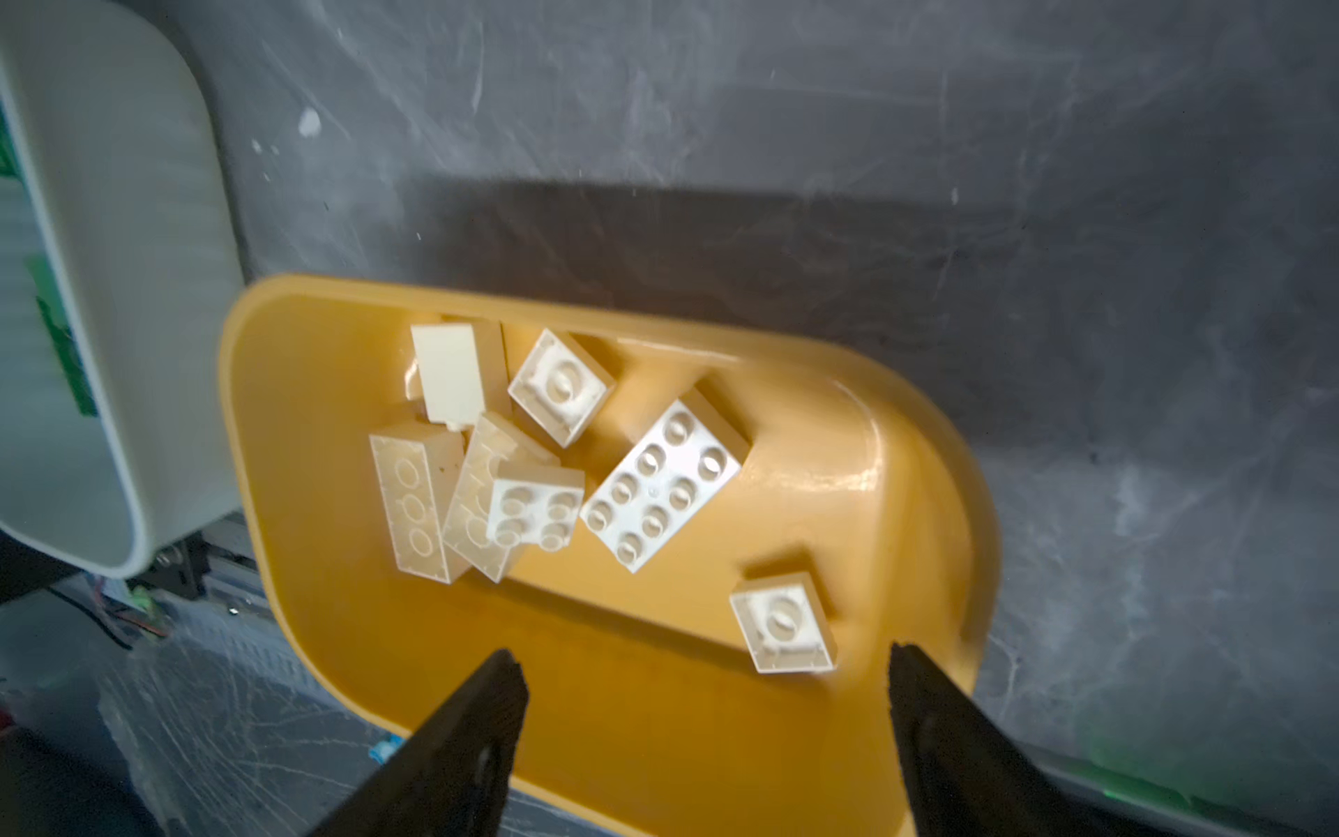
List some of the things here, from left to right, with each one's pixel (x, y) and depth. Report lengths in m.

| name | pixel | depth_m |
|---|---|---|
| white toy brick | [418, 466] | 0.196 |
| white toy brick | [462, 365] | 0.179 |
| white toy brick | [494, 441] | 0.183 |
| white toy brick | [540, 505] | 0.174 |
| white toy brick | [558, 383] | 0.176 |
| yellow plastic bin | [649, 711] | 0.187 |
| white toy brick | [690, 453] | 0.162 |
| white toy brick | [784, 627] | 0.179 |

